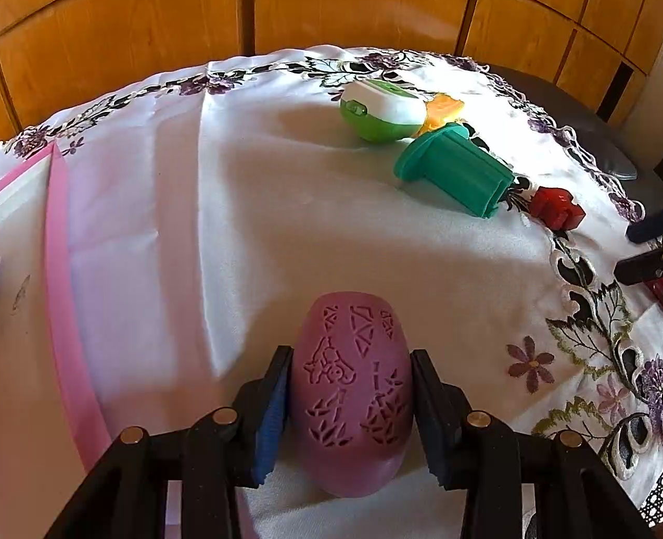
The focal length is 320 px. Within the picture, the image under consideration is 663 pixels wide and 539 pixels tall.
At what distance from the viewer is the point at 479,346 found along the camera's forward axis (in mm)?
131

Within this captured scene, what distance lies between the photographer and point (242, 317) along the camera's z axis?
0.133 m

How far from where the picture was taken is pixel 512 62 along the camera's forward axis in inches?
20.06

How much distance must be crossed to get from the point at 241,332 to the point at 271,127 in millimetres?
165

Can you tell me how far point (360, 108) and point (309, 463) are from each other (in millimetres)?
197

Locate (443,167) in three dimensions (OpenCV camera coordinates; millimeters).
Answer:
(68, -63, 182)

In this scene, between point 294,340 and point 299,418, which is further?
point 294,340

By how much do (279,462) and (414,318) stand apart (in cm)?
8.4

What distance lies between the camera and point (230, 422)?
73mm

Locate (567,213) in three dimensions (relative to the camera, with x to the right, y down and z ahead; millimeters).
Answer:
(167, -40, 180)

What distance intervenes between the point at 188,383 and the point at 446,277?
5.07 inches

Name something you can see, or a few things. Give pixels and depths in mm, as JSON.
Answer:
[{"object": "tabletop", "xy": [301, 232], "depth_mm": 165}]

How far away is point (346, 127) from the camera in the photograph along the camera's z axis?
23.3cm

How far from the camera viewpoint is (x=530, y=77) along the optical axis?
43.7 centimetres

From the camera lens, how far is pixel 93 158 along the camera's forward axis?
19.6cm

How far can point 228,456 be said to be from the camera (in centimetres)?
6.5

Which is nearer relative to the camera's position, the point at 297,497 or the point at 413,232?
the point at 297,497

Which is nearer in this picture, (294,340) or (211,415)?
(211,415)
